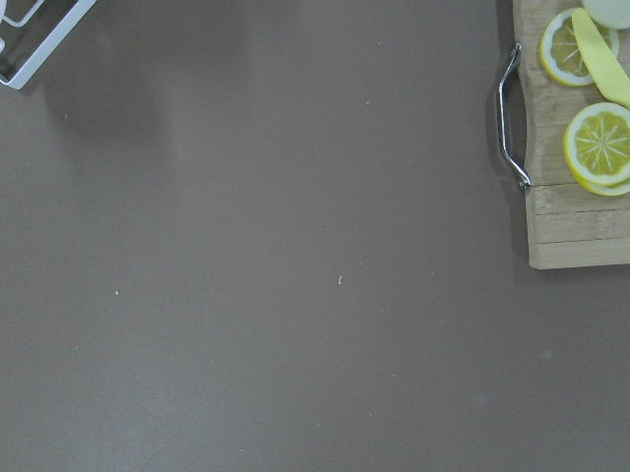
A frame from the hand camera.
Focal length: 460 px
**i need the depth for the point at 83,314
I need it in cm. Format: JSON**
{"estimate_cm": 38.0}

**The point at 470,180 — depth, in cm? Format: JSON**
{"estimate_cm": 36.4}

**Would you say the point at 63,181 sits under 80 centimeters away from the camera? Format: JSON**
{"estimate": true}

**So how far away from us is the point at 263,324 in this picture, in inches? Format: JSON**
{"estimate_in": 14.7}

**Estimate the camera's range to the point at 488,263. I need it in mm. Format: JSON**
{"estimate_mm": 365}

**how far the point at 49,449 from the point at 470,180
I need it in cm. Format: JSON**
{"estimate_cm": 41.4}

